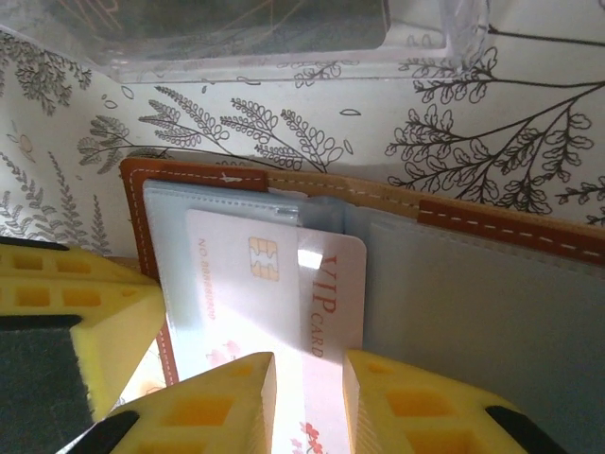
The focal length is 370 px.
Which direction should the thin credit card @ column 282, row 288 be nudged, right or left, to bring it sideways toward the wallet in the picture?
right
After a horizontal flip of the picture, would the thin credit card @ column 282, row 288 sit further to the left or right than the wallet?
right
